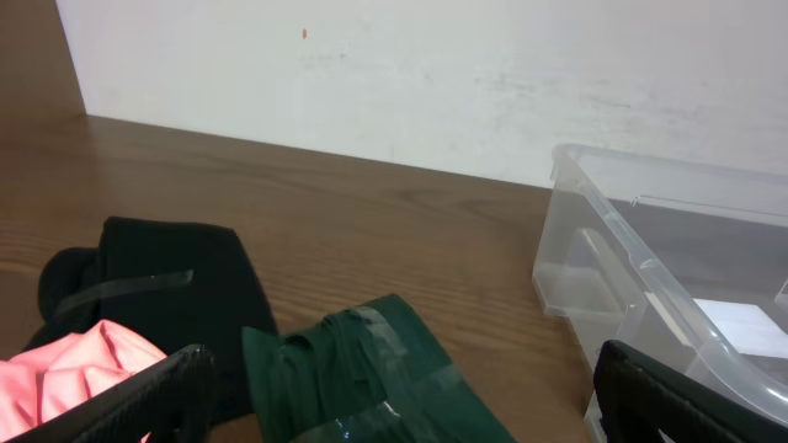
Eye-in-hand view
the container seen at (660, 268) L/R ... right
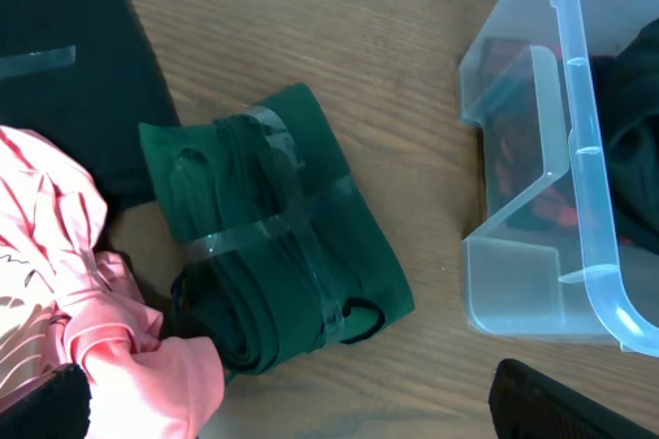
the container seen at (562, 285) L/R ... right
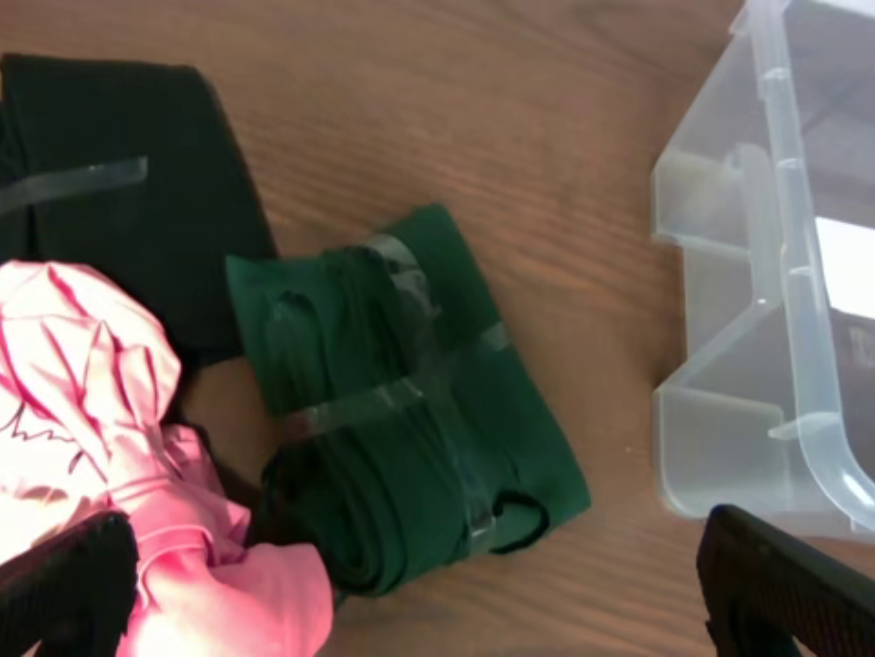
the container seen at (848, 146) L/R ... right
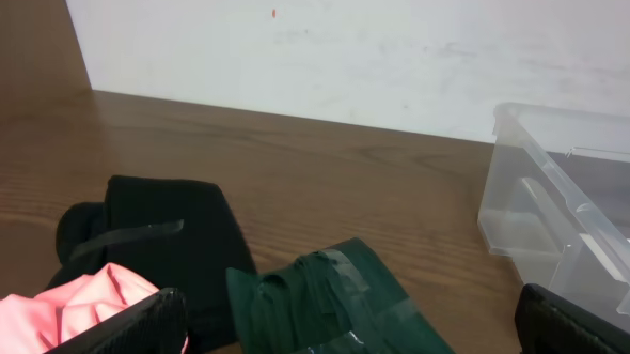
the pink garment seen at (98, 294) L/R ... left
